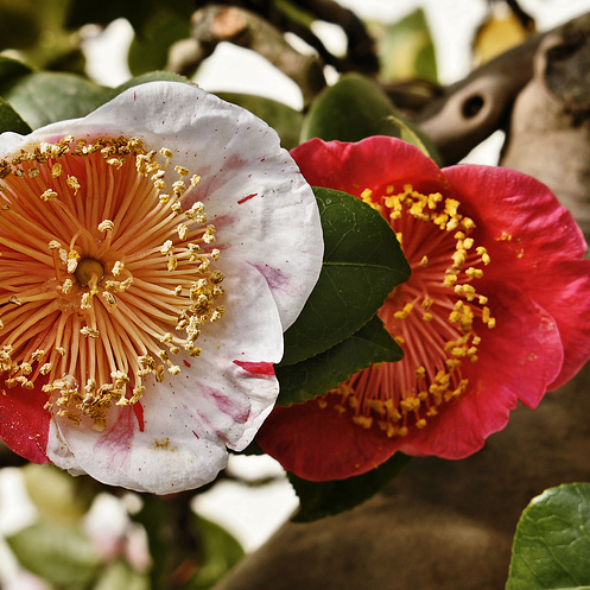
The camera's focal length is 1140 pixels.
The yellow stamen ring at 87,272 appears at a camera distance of 218 millimetres.
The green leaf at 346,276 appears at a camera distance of 202 millimetres.
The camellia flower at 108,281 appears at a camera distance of 207 millimetres.
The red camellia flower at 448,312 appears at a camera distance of 231 millimetres.
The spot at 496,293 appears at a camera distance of 225 millimetres.
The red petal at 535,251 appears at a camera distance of 218 millimetres.
